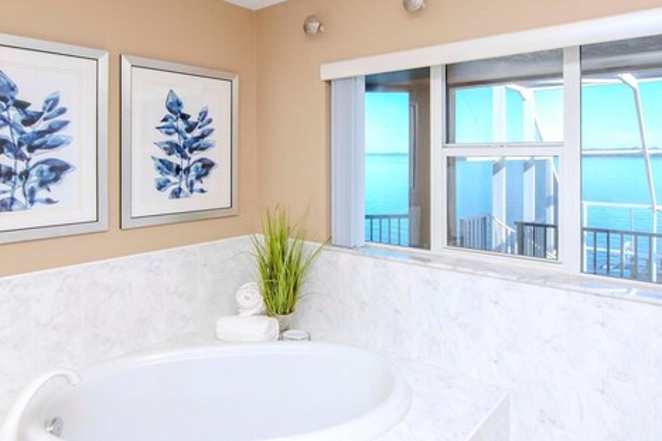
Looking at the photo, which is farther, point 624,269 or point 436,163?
point 436,163

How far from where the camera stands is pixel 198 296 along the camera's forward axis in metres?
3.06

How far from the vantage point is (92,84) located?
2530mm

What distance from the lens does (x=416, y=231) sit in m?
2.82

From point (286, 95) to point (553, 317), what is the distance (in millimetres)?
1987

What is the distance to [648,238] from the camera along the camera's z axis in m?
2.04

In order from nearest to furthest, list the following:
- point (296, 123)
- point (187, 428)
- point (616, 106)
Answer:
point (616, 106) → point (187, 428) → point (296, 123)

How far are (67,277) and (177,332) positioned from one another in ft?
2.31

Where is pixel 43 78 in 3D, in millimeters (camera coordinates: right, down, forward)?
(-1295, -642, 2359)

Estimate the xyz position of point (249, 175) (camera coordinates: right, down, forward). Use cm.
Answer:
(-52, -29, 337)

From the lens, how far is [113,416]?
96.1 inches

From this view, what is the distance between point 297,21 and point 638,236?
2.17 m

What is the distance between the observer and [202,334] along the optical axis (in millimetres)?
3021

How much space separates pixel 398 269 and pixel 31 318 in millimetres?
1731

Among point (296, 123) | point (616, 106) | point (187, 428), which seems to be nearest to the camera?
point (616, 106)

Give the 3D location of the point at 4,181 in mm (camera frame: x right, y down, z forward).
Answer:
(-1405, -169, 2276)

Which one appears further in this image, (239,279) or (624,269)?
(239,279)

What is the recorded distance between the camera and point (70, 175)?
97.6 inches

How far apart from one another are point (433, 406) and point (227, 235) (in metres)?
1.67

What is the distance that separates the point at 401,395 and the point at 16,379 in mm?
1696

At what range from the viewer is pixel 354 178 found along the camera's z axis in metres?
2.94

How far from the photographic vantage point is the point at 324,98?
2.99 metres
